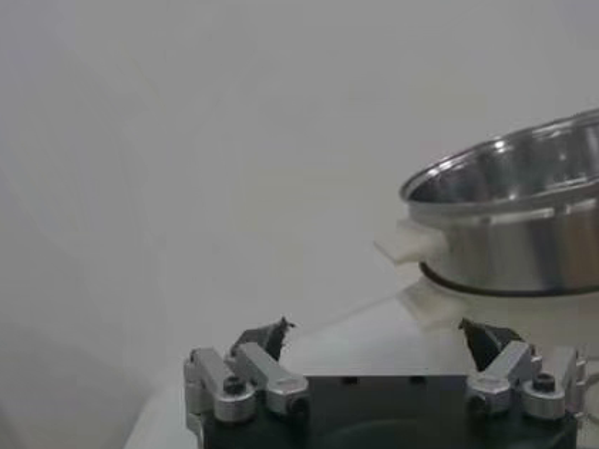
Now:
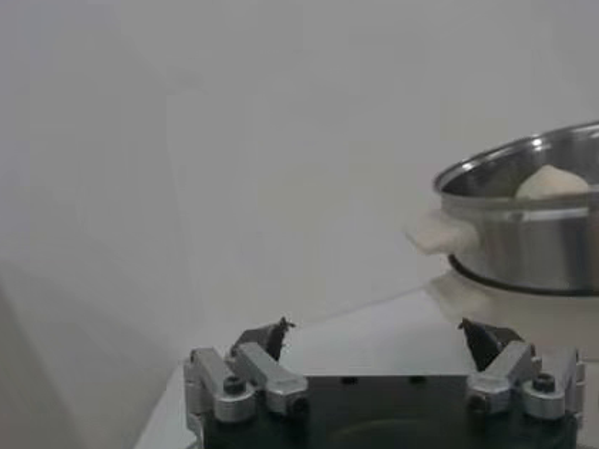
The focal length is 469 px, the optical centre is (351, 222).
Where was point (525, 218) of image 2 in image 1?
[493, 221]
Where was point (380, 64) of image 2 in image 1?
[340, 75]
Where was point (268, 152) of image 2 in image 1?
[231, 169]
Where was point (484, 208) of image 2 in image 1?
[451, 214]
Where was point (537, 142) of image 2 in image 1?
[499, 144]
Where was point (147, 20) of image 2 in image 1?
[97, 40]
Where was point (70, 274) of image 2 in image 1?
[28, 308]
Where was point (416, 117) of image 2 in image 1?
[378, 126]
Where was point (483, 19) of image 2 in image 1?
[438, 26]
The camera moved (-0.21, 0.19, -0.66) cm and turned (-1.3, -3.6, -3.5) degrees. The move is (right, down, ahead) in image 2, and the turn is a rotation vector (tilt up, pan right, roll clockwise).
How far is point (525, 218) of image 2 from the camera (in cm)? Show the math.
Match in image 1: (493, 221)
Lens distortion: small
With the camera's turn undone = (493, 221) rotated by (1.3, 3.6, 3.5) degrees = (526, 220)
Parallax in y = 220 - 218 = 2 px, too small to triangulate
Depth by eye ≈ 30.2 cm
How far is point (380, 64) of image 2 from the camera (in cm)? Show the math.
Match in image 1: (340, 75)
Lens distortion: small
With the camera's turn undone = (340, 75) rotated by (1.3, 3.6, 3.5) degrees = (379, 64)
Parallax in x = 379 - 380 = -1 px, too small to triangulate
Depth by eye ≈ 67.4 cm
